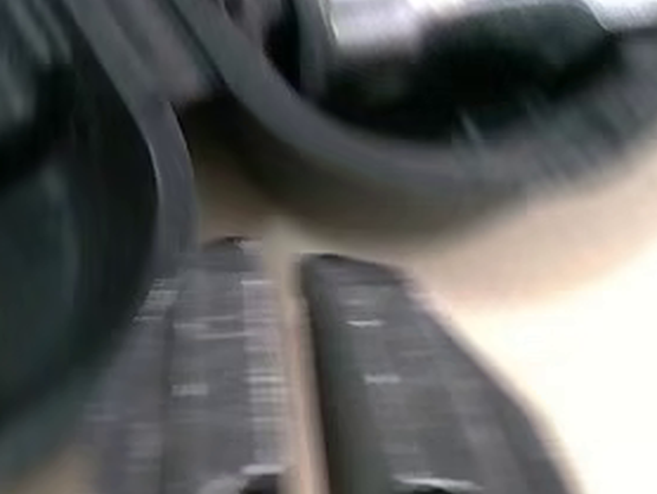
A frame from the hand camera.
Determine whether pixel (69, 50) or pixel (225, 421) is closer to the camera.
Pixel (225, 421).
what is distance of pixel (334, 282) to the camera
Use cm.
About 10.7 centimeters.
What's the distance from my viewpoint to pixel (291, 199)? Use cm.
About 13.5 centimeters.
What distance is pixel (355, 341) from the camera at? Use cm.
About 8.6 centimeters.
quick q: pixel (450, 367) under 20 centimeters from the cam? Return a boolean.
True
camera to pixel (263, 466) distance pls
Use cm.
About 6.7 centimeters.
